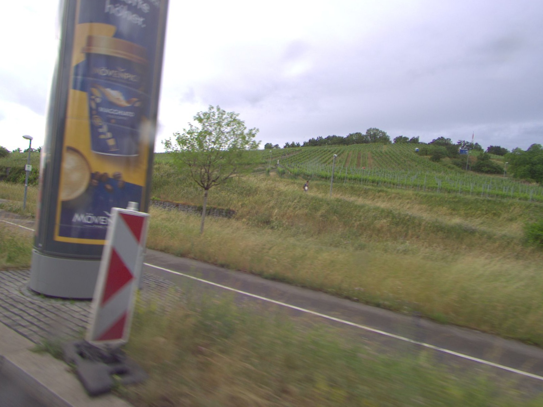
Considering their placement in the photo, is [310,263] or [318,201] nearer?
[310,263]

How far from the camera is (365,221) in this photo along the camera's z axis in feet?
73.9

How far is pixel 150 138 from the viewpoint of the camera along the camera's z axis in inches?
180

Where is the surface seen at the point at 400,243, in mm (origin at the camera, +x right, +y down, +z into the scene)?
(7600, 2255, 20177)

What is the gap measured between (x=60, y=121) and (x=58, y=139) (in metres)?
0.20

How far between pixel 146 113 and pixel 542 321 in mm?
8537

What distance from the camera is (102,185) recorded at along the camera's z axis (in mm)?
4075

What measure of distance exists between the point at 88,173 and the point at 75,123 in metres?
0.59

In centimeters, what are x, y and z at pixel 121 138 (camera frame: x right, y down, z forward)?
(-191, -79, 416)

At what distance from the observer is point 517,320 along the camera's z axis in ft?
23.2

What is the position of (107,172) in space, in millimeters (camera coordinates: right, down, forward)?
(-2075, -373, 4112)

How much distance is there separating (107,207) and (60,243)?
2.22 feet

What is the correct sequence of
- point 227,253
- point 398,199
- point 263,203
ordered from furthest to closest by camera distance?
1. point 398,199
2. point 263,203
3. point 227,253

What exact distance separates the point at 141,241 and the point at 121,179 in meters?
1.80

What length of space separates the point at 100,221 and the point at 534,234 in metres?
24.3

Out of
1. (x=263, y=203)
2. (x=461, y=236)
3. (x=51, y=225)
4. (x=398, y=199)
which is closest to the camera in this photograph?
(x=51, y=225)

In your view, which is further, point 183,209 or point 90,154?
point 183,209

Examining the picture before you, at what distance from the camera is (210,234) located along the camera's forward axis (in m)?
13.6

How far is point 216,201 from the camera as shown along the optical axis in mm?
26498

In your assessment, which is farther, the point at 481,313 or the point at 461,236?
the point at 461,236

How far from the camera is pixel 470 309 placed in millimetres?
7436

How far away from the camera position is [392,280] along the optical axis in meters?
8.40

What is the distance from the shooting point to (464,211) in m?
29.8
